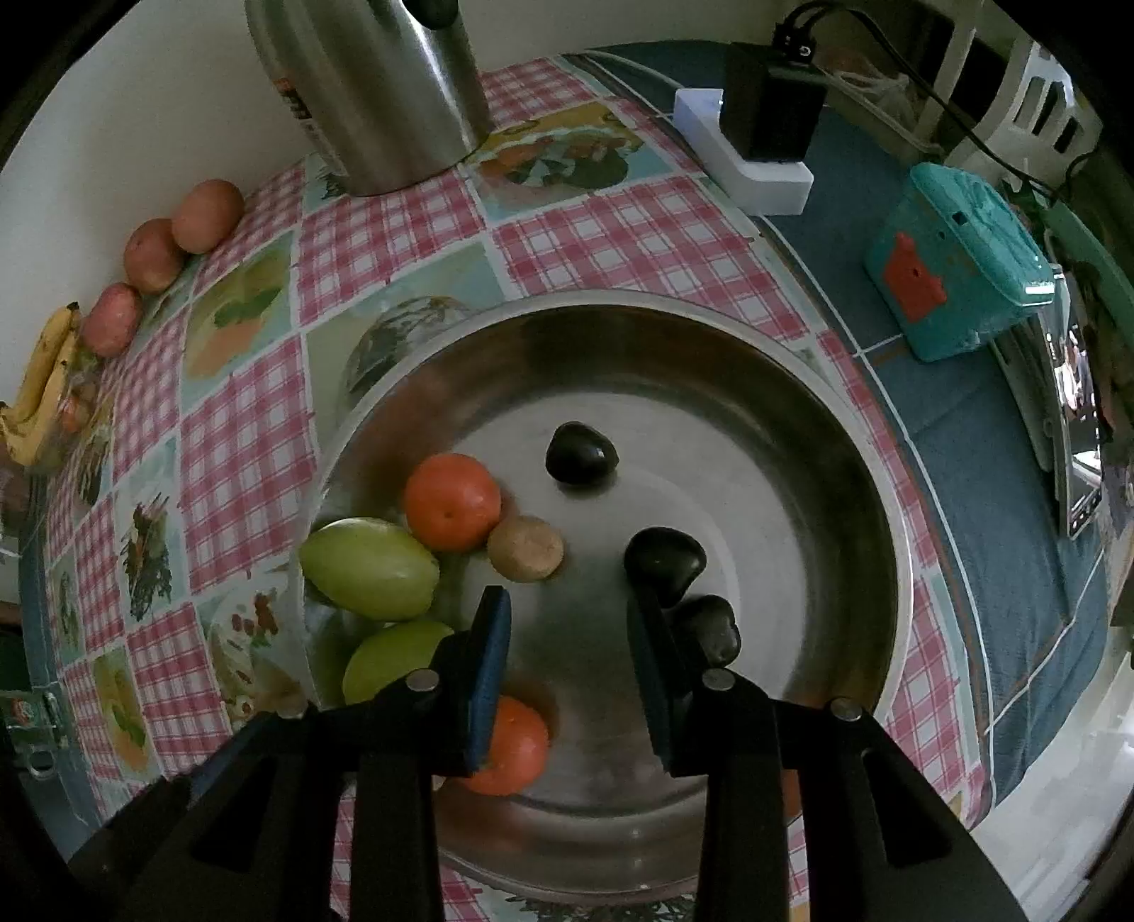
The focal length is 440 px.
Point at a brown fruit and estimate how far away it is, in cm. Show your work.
Pixel: (525, 548)
Edges: (490, 532), (559, 567)
Size in pixels = sqrt((559 - 490)^2 + (567 - 532)^2) = 77 px
Physical size: about 2.7 cm
Depth = focal length * physical size / size in pixels = 440 * 2.7 / 77 = 15.4 cm
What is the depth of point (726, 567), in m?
0.156
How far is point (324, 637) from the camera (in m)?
0.145
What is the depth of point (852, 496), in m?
0.133
